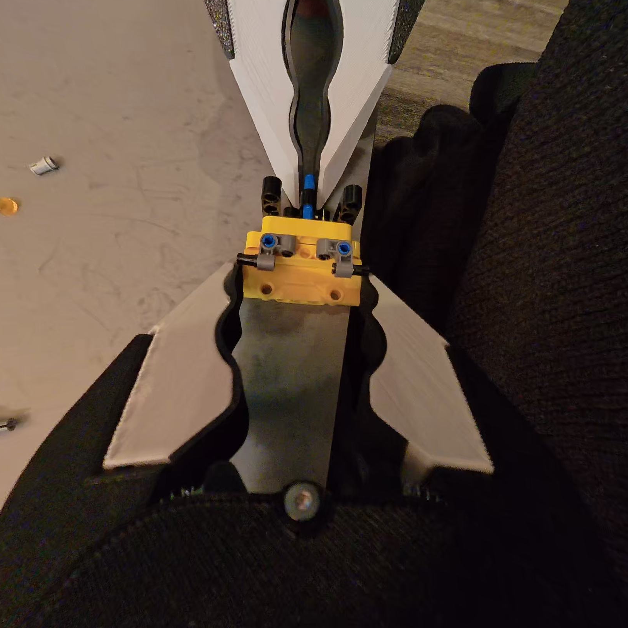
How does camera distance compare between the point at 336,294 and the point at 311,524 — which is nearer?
the point at 311,524

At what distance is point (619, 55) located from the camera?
121 millimetres

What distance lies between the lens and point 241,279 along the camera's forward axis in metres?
0.127

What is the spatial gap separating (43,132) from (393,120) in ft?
3.777

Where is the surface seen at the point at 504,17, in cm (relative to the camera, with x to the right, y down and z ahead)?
(75.5, -118.1, 122.0)

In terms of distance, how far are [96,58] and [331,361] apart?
7.98 inches

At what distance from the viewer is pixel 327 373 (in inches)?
5.74

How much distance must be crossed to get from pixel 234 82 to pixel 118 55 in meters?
0.063

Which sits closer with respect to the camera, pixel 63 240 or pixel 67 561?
pixel 67 561

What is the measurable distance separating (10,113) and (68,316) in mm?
110

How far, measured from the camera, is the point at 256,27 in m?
0.109

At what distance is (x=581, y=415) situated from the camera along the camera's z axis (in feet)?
0.441

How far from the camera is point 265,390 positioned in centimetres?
14.1

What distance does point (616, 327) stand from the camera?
0.125 meters

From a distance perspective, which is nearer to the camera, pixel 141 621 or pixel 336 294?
pixel 141 621

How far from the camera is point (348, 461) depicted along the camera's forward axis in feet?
0.463

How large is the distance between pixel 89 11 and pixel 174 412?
0.232 m

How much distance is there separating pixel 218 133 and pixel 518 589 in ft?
0.637

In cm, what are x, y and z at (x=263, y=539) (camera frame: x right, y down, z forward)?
(-0.8, 3.4, 4.9)

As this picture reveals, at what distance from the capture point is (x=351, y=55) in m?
0.115

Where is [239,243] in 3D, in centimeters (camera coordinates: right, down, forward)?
(-3.7, -3.5, 15.2)
